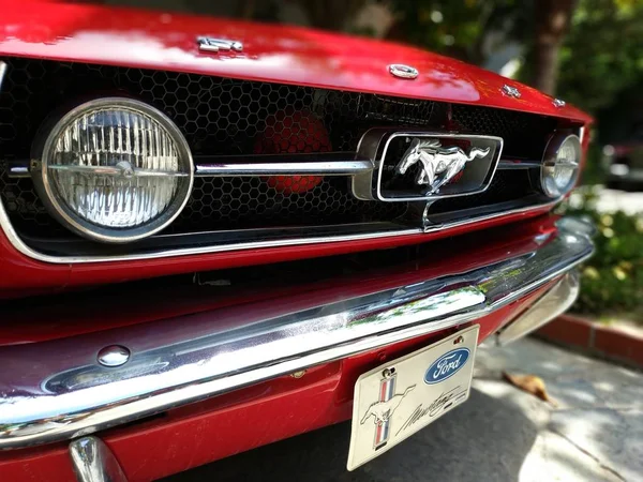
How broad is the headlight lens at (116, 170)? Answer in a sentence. That'd be about 14.3 cm.
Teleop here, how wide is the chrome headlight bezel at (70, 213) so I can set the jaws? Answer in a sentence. My estimate is 15.7 cm.
